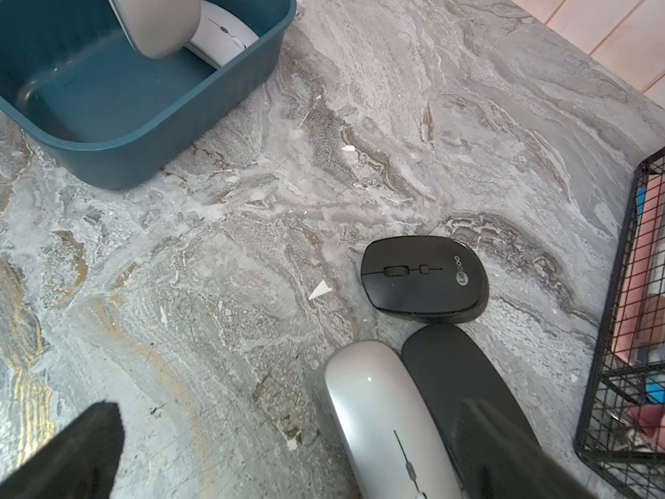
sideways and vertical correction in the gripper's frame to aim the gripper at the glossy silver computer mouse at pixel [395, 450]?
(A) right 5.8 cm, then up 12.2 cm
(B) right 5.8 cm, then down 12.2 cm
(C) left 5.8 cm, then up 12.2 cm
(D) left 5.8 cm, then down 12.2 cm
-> B
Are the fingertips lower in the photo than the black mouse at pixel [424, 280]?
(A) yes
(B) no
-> A
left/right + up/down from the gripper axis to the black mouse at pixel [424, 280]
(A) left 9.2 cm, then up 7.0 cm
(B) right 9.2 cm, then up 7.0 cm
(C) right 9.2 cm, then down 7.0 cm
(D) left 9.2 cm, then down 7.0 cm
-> C
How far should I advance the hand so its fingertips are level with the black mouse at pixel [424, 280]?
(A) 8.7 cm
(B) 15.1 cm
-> B
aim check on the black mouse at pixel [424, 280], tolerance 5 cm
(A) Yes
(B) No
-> B
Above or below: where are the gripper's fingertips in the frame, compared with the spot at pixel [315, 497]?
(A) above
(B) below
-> A
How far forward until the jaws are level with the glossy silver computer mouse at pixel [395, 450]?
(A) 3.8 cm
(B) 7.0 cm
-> B
